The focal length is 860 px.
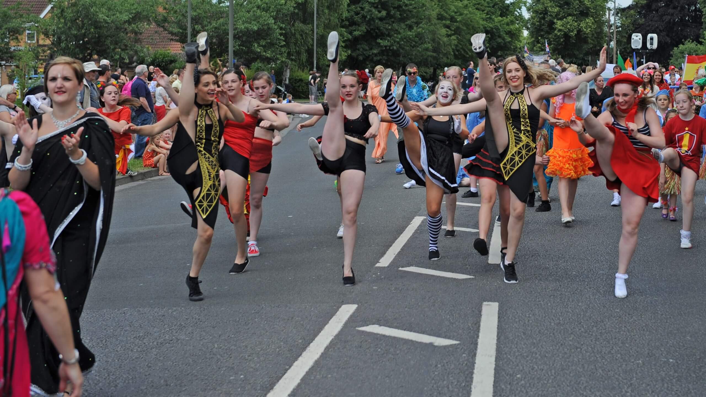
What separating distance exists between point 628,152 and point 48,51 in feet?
130

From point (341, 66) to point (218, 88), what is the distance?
6145 centimetres

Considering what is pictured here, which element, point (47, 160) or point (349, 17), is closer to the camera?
point (47, 160)

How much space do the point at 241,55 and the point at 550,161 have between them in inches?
1555

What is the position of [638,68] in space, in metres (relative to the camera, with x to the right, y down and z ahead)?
(3.73, -1.70, 11.18)

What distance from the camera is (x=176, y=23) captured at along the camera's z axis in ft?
160

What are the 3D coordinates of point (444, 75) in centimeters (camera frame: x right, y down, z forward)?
(120, -162, 1128)

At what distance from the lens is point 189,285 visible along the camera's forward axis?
673 cm

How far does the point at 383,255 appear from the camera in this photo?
8.41 metres

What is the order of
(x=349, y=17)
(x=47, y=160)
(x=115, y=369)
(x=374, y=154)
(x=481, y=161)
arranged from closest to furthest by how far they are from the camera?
1. (x=47, y=160)
2. (x=115, y=369)
3. (x=481, y=161)
4. (x=374, y=154)
5. (x=349, y=17)

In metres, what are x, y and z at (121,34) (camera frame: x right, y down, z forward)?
(-11.31, -8.00, 41.84)

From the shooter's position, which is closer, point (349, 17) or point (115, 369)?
point (115, 369)

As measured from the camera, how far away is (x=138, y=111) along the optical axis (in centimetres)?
1766

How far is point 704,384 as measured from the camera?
4.71m

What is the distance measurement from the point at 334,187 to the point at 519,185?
22.6 feet

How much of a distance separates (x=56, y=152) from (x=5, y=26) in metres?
36.6

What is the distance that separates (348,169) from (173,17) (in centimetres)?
4399

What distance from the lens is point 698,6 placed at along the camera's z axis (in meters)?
79.4

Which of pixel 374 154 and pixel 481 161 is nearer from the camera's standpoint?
pixel 481 161

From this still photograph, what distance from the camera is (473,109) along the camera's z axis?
7191mm

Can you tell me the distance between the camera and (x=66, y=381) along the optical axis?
10.3 ft

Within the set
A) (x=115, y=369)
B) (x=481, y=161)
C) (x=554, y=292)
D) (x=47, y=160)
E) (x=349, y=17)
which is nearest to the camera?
(x=47, y=160)

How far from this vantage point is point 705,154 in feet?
34.9
